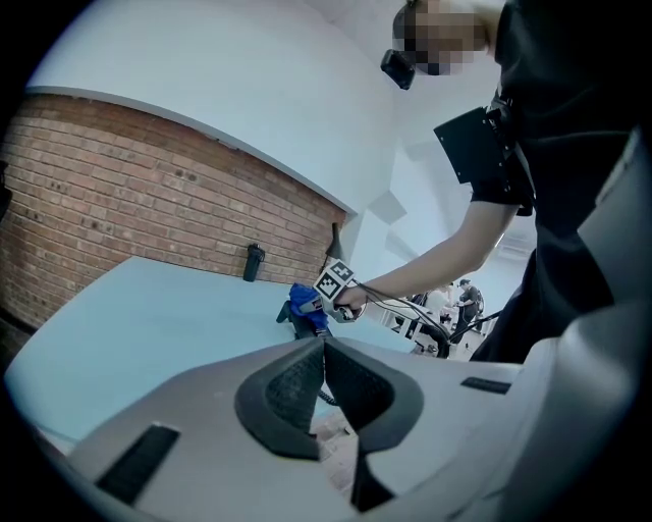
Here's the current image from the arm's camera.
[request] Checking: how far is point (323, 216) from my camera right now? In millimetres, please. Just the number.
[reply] 1140
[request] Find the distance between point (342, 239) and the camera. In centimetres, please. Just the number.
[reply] 126.1
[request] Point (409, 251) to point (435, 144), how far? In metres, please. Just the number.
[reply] 1.589
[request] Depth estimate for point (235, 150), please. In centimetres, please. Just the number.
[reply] 65.9
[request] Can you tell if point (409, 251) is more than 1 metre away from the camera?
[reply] yep
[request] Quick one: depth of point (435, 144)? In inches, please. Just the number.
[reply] 36.0
